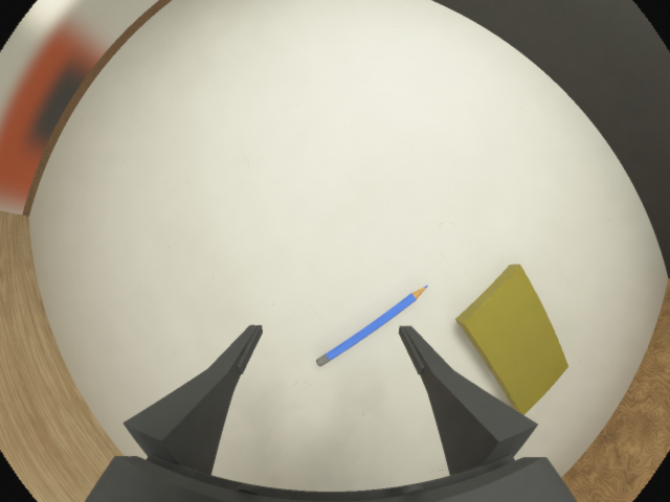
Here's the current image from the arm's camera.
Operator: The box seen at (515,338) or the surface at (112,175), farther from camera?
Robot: the surface at (112,175)
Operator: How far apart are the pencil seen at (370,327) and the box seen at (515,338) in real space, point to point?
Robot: 0.159m
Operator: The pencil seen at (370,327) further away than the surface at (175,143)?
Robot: no
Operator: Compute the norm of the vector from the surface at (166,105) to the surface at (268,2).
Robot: 0.294m
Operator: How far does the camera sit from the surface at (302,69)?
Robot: 0.262m
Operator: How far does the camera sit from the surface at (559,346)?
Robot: 0.184m
